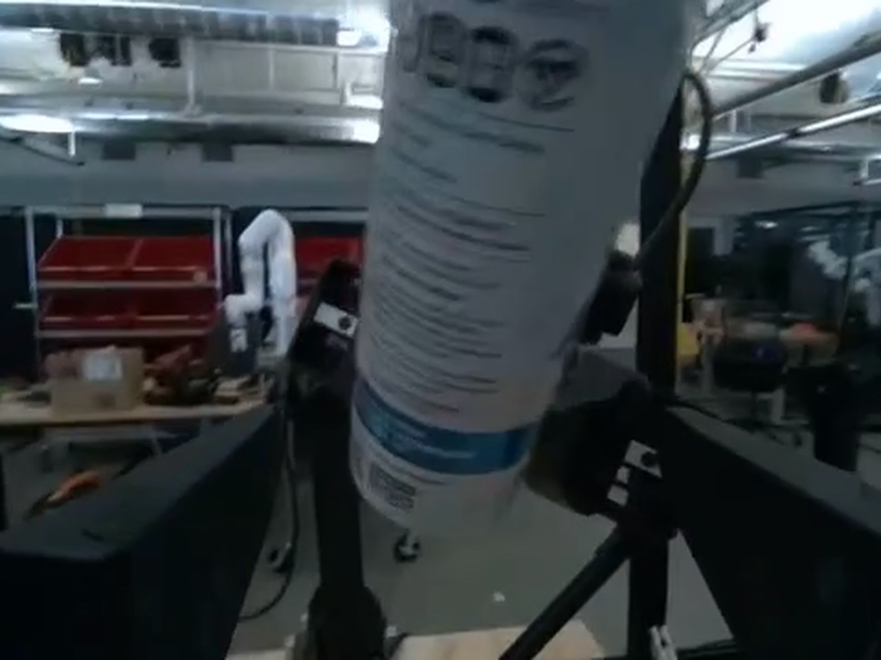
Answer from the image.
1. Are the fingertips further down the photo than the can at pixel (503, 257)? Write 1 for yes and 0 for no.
1
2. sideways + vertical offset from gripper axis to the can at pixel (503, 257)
right: 0.5cm, up: 2.8cm
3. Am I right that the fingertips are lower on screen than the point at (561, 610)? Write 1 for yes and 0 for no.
0
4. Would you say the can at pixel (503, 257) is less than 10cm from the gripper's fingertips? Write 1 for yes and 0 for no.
1
